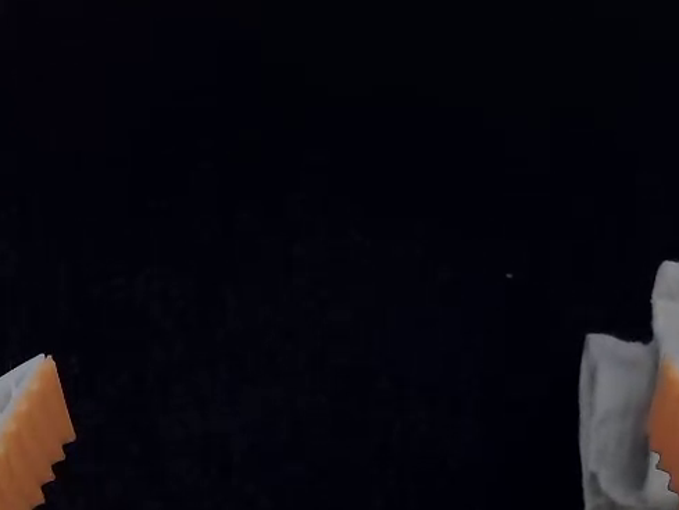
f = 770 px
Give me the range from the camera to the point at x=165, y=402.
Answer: 26.6cm
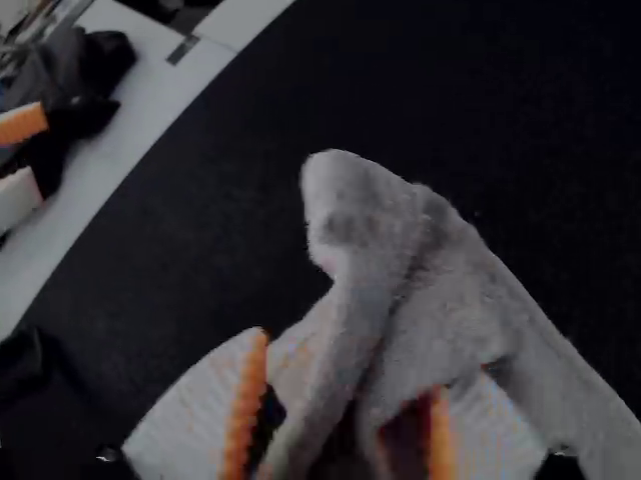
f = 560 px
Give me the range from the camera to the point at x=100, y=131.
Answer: 65.8cm
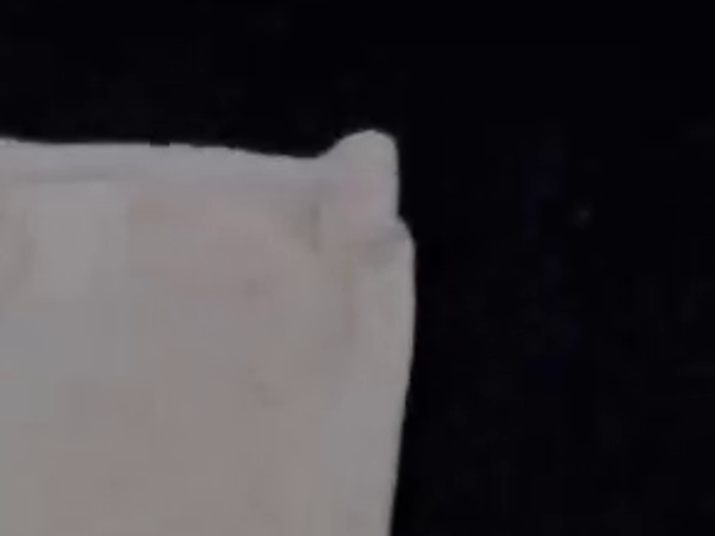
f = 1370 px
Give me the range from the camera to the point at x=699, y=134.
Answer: 26.0cm
